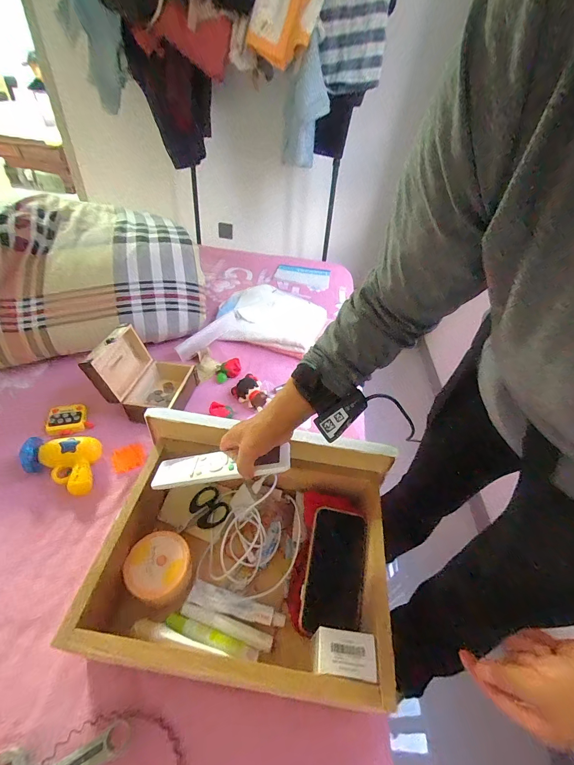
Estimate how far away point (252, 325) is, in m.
0.898
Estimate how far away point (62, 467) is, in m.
0.539
